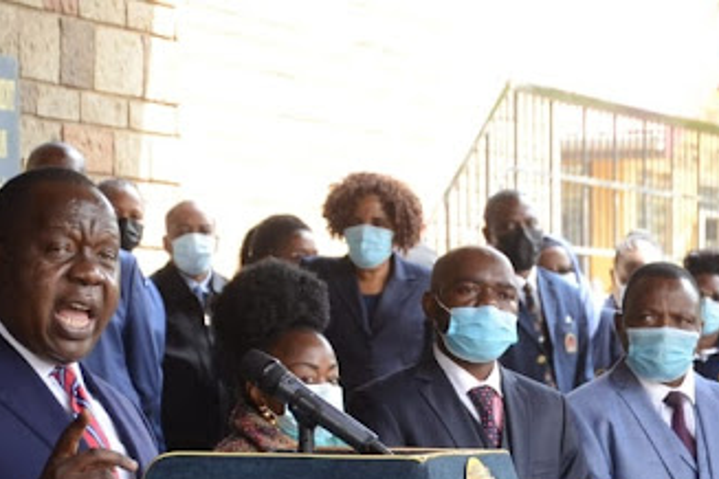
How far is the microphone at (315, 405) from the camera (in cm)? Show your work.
Opposite edges: (249, 353), (383, 454)
Physical size across the line of sight: about 23.9 cm
Size in the image = sqrt((383 - 249)^2 + (454 - 353)^2) = 168 px
Focal length: about 2270 px
Distance from the camera = focal length * physical size / size in the image = 2270 * 23.9 / 168 = 322.9 cm
